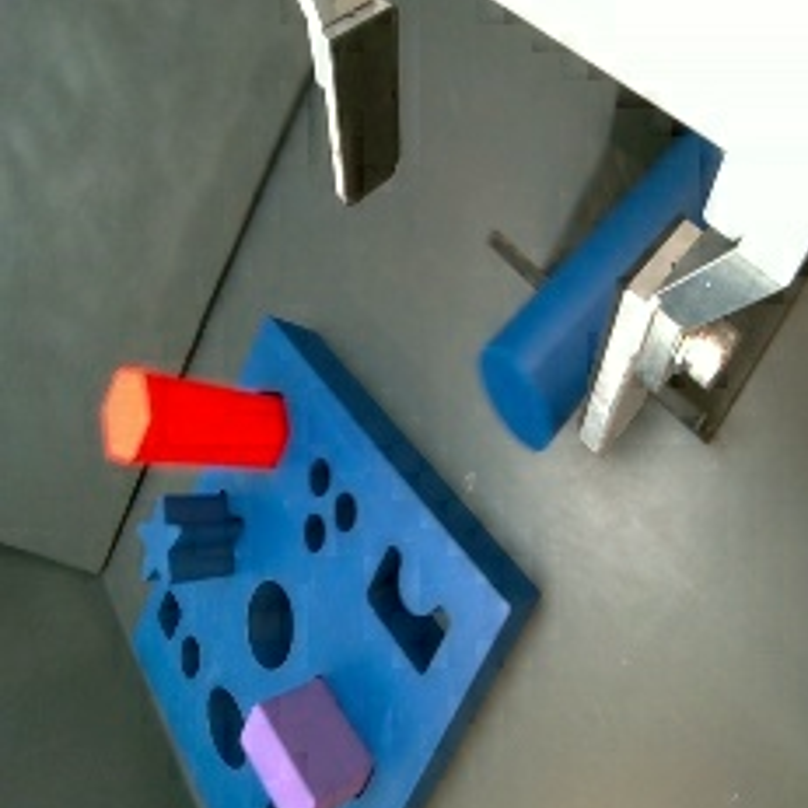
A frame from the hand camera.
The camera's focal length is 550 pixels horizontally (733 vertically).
Q: How long is the cylinder located at x=148, y=417 in reality?
A: 10.4 centimeters.
